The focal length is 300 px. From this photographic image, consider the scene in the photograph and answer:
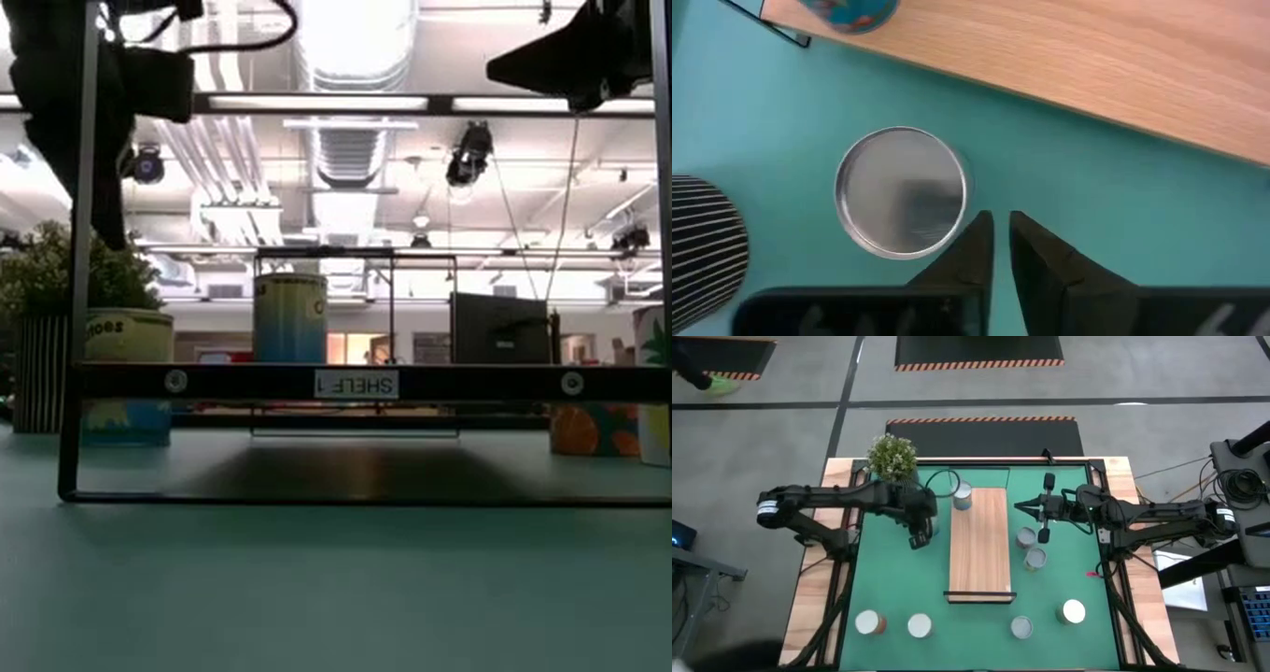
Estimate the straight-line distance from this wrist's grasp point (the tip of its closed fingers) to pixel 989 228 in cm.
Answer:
2.1

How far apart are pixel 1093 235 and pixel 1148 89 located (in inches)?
4.46

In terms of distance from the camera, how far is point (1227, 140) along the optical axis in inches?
7.52

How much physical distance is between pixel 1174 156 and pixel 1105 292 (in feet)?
0.78

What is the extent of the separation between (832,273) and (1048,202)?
0.19 m

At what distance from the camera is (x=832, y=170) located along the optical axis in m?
0.25

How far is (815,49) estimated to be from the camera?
0.807ft

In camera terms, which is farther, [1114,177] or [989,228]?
[1114,177]

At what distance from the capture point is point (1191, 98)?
192 millimetres

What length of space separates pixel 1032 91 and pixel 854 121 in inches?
5.70

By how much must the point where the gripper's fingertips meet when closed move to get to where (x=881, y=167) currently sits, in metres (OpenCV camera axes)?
(-0.056, -0.021, 0.042)

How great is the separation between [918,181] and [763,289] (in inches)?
8.15

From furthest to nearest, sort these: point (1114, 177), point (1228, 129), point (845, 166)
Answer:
point (1114, 177)
point (1228, 129)
point (845, 166)

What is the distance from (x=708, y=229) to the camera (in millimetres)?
221

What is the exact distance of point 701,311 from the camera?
0.728 ft

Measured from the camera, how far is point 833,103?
9.70 inches

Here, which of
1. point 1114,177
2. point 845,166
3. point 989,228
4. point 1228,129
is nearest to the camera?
point 989,228

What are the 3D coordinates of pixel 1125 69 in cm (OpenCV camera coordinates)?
(9.8, -6.5, 19.3)

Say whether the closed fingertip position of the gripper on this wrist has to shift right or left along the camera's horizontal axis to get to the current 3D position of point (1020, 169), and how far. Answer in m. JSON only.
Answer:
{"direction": "right", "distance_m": 0.027}

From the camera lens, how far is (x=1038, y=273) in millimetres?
69

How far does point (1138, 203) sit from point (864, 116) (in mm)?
229

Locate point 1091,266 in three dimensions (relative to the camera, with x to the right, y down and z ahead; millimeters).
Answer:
(26, 21, 66)

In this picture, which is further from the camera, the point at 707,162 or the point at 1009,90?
the point at 707,162

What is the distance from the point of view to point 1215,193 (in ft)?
0.77

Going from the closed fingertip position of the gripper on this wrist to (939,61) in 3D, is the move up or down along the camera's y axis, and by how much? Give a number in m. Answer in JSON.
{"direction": "up", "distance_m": 0.091}

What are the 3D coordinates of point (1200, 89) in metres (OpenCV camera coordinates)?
(0.145, -0.052, 0.191)

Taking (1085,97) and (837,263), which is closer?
(1085,97)
